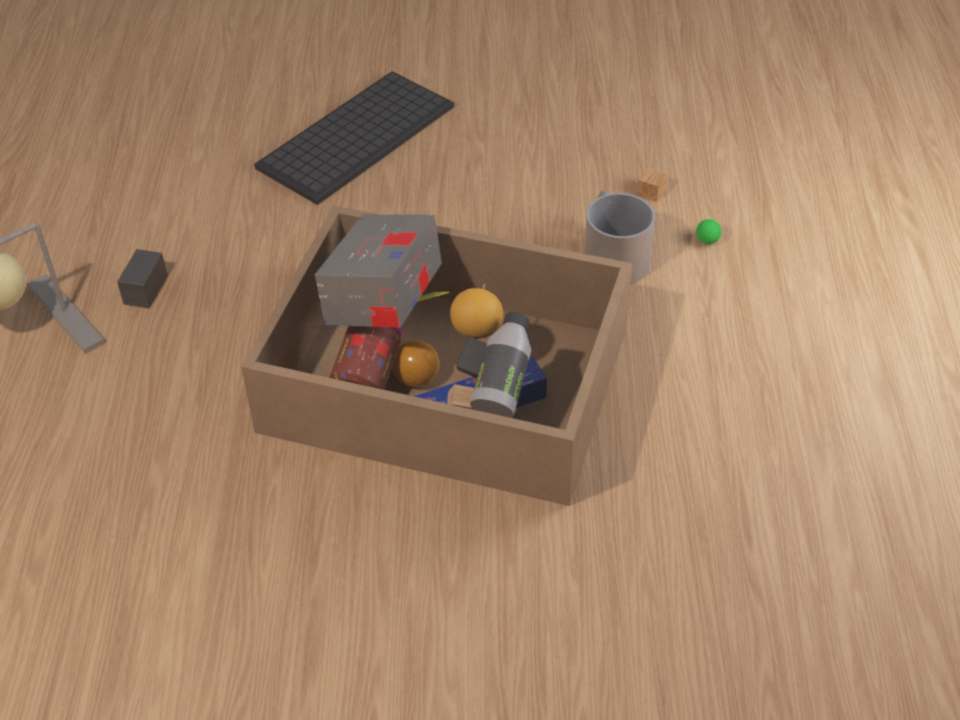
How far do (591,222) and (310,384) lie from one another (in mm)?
494

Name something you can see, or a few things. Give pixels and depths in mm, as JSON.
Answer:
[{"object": "jar", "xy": [367, 355], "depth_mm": 1674}, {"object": "block", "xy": [652, 185], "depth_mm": 1980}]

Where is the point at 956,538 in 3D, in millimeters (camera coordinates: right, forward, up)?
(546, 1590, -204)

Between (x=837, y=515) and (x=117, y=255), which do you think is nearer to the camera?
(x=837, y=515)

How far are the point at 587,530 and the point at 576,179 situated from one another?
63.2cm

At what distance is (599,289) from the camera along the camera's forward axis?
1.767 m

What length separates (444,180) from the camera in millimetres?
2038

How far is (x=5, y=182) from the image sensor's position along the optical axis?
6.717 feet

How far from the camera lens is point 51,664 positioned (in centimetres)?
149.2

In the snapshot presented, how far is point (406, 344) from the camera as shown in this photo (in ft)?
5.669

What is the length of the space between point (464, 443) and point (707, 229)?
0.530m

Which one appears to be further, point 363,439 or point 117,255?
point 117,255

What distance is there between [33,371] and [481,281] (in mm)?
589

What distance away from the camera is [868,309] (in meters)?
1.844

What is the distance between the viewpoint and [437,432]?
1.602 metres

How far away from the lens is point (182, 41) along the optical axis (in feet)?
7.515

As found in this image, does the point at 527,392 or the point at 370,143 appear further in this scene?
the point at 370,143

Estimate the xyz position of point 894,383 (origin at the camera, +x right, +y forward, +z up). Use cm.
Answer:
(52.3, 175.3, -3.0)
